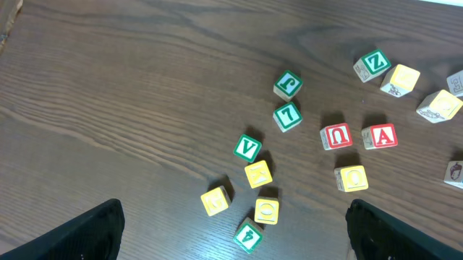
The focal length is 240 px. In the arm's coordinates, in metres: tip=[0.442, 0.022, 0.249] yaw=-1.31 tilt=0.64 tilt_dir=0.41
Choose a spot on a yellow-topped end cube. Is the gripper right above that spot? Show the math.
Yellow-topped end cube: pixel (268, 204)
Where the gripper would land: (249, 185)
Gap right in the image ≈ 0.024 m
Gap up in the image ≈ -0.024 m
Image right, in the arm's axes = (cos(yaw), sin(yaw)) = (cos(-1.31), sin(-1.31)) = (0.258, -0.966)
Image up, in the arm's axes = (-sin(yaw), cos(yaw)) = (0.966, 0.258)
Move = gap right · image right + gap up · image up = 0.024 · (0.258, -0.966) + (-0.024) · (0.966, 0.258) = (-0.017, -0.029) m
New position = tip + move = (0.442, 0.022) + (-0.017, -0.029) = (0.425, -0.007) m
Length of the move = √((-0.017)² + (-0.029)²) = 0.034 m
Lined up (within 0.02 m)? 0.034 ≥ 0.02, so no
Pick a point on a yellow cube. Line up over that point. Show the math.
Yellow cube: pixel (257, 172)
Where the gripper would land: (249, 185)
Gap right in the image ≈ 0.010 m
Gap up in the image ≈ 0.018 m
Image right, in the arm's axes = (cos(yaw), sin(yaw)) = (cos(-1.31), sin(-1.31)) = (0.258, -0.966)
Image up, in the arm's axes = (-sin(yaw), cos(yaw)) = (0.966, 0.258)
Move = gap right · image right + gap up · image up = 0.010 · (0.258, -0.966) + 0.018 · (0.966, 0.258) = (0.020, -0.005) m
New position = tip + move = (0.442, 0.022) + (0.020, -0.005) = (0.462, 0.017) m
Length of the move = √(0.020² + (-0.005)²) = 0.021 m
Lined up before the move (within 0.02 m)? 0.021 ≥ 0.02, so no
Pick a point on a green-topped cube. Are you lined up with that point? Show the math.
Green-topped cube: pixel (248, 237)
Where the gripper would land: (249, 185)
Gap right in the image ≈ -0.003 m
Gap up in the image ≈ -0.068 m
Image right, in the arm's axes = (cos(yaw), sin(yaw)) = (cos(-1.31), sin(-1.31)) = (0.258, -0.966)
Image up, in the arm's axes = (-sin(yaw), cos(yaw)) = (0.966, 0.258)
Move = gap right · image right + gap up · image up = -0.003 · (0.258, -0.966) + (-0.068) · (0.966, 0.258) = (-0.066, -0.015) m
New position = tip + move = (0.442, 0.022) + (-0.066, -0.015) = (0.376, 0.007) m
Length of the move = √((-0.066)² + (-0.015)²) = 0.068 m
Lined up (within 0.02 m)? 0.068 ≥ 0.02, so no
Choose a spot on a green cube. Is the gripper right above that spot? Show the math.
Green cube: pixel (286, 115)
Where the gripper would land: (249, 185)
Gap right in the image ≈ 0.050 m
Gap up in the image ≈ 0.095 m
Image right, in the arm's axes = (cos(yaw), sin(yaw)) = (cos(-1.31), sin(-1.31)) = (0.258, -0.966)
Image up, in the arm's axes = (-sin(yaw), cos(yaw)) = (0.966, 0.258)
Move = gap right · image right + gap up · image up = 0.050 · (0.258, -0.966) + 0.095 · (0.966, 0.258) = (0.105, -0.024) m
New position = tip + move = (0.442, 0.022) + (0.105, -0.024) = (0.547, -0.002) m
Length of the move = √(0.105² + (-0.024)²) = 0.108 m
Lined up (within 0.02 m)? 0.108 ≥ 0.02, so no
